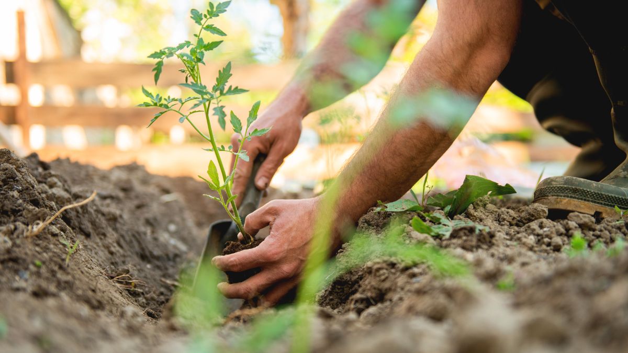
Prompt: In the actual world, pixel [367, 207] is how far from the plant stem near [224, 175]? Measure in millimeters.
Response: 176 mm

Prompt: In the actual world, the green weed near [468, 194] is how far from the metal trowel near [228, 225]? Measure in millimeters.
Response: 359 mm

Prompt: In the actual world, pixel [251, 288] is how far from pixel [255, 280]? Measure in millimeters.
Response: 10 mm

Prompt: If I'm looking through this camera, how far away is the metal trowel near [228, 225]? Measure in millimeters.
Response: 1094 mm

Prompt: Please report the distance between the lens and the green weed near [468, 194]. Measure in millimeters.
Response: 906 mm

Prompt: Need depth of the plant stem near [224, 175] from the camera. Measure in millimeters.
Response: 906 mm

